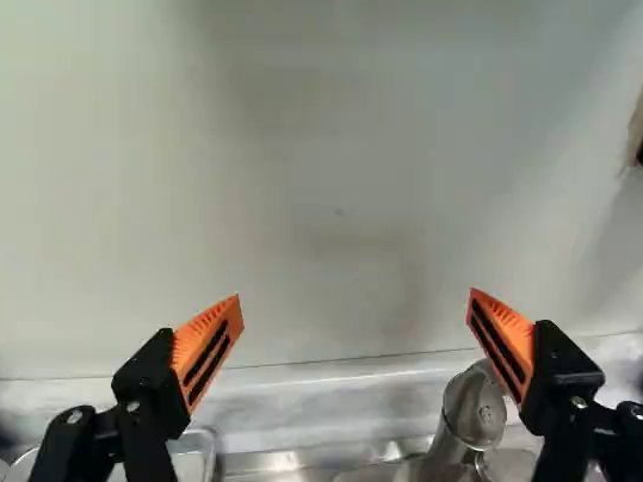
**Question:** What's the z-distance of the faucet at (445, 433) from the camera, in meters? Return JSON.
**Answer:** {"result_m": 0.236}

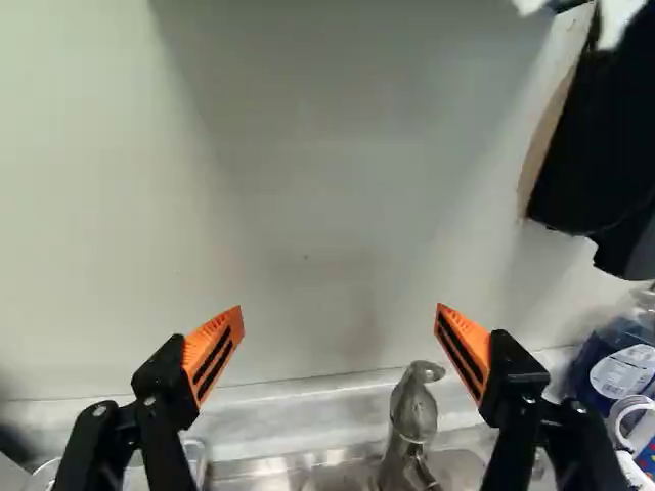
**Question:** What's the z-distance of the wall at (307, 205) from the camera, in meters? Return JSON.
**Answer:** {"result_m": 0.240}

